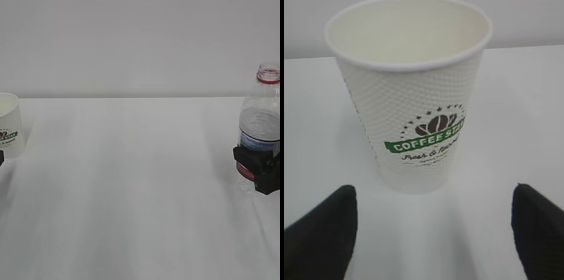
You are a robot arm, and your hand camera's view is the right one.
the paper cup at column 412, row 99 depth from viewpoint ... 13.8 centimeters
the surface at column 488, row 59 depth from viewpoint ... 35.5 centimeters
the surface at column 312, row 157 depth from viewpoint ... 24.1 centimeters
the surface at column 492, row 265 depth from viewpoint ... 17.7 centimeters
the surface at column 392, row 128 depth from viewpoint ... 15.6 centimeters
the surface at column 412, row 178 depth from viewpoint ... 19.6 centimeters
